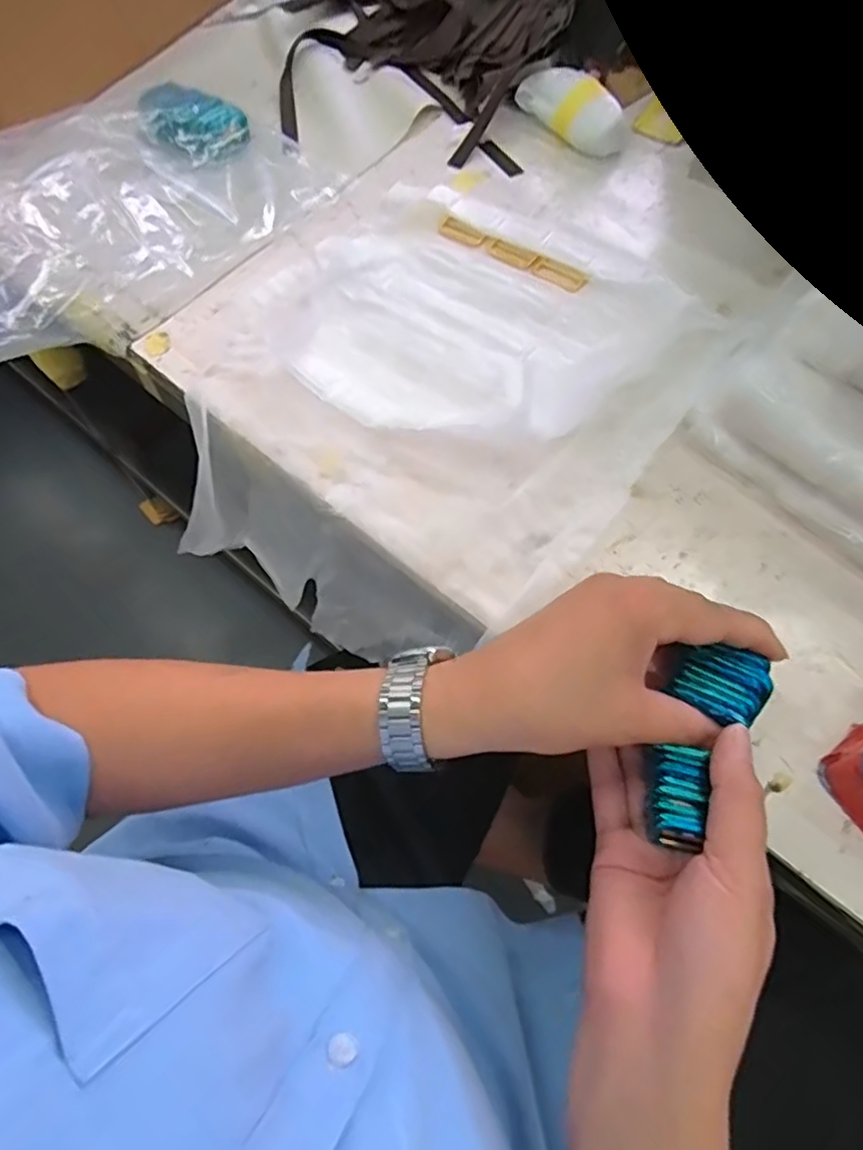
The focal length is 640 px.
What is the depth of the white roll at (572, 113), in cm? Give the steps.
Edges: (529, 75), (623, 147)
Physical span ~ 11.3 cm
Apparent span = sqrt((623 - 529)**2 + (147 - 75)**2) = 118 px
Depth = focal length * physical span / apparent span = 640 * 11.3 / 118 = 61.3 cm
